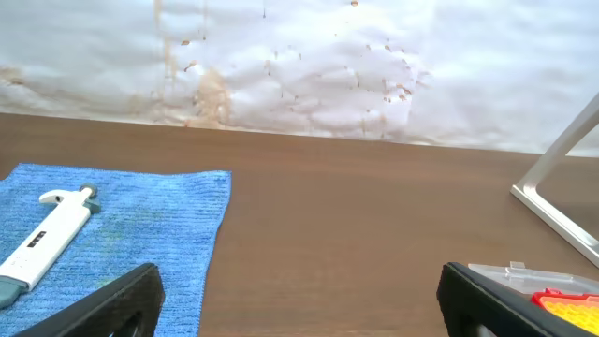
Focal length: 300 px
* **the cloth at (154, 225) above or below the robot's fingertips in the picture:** above
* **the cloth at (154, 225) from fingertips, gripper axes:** 17.0cm to the left, 13.6cm down, 19.9cm forward
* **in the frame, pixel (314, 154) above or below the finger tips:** above
